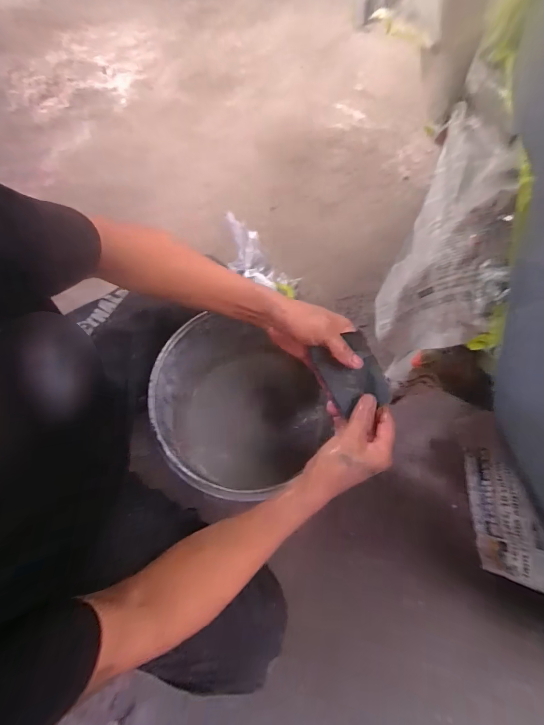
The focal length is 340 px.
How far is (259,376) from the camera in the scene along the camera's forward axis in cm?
69.9

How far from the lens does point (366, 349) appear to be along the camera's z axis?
407 millimetres

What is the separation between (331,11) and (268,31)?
29.7 cm

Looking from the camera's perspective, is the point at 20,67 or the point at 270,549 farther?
the point at 20,67

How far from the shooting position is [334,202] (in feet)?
3.73

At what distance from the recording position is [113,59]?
4.532 feet

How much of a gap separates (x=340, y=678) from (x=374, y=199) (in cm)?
132.2

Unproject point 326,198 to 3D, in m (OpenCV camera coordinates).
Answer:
(0.181, -0.549, 1.135)

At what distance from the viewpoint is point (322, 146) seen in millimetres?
1229

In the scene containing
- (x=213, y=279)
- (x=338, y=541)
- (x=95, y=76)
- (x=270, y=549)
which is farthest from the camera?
(x=95, y=76)

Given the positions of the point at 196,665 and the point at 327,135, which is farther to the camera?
the point at 327,135

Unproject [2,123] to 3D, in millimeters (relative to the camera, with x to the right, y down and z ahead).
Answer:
(-1001, -889, 1261)

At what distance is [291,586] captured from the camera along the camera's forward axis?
1.00 metres

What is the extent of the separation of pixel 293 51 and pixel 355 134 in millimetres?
551

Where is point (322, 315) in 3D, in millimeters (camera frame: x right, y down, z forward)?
(59, -55, 398)

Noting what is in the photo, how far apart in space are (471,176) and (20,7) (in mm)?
2208

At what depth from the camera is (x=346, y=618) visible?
0.88 m

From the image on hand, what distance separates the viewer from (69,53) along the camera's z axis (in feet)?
4.56

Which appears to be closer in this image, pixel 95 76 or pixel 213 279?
pixel 213 279

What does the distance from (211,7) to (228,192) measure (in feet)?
4.13

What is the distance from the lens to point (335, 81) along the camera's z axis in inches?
54.30

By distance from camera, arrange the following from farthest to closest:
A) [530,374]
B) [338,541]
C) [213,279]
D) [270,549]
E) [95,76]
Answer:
[95,76] > [338,541] > [530,374] > [213,279] > [270,549]

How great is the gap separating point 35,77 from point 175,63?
53.4 centimetres
